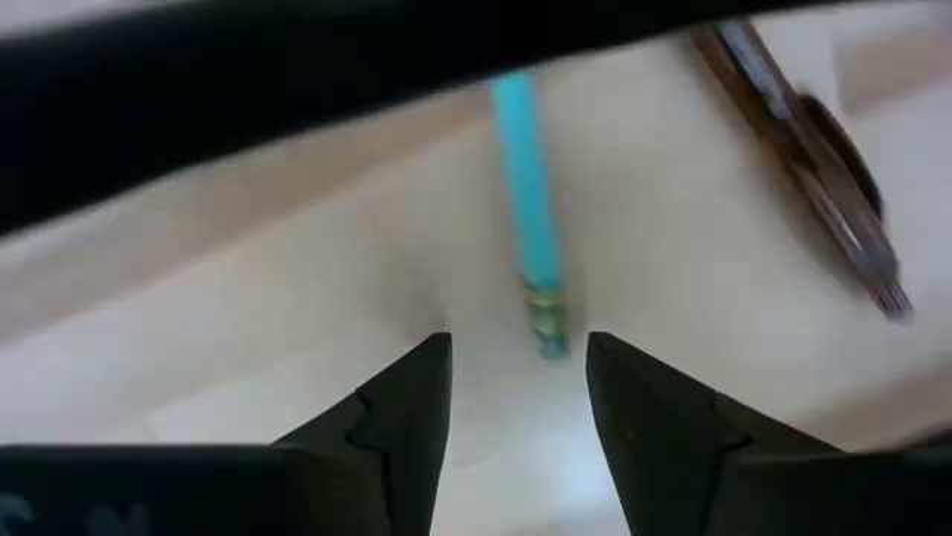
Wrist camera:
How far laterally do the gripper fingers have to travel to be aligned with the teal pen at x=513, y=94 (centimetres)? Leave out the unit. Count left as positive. 0.3
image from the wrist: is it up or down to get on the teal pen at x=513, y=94 up
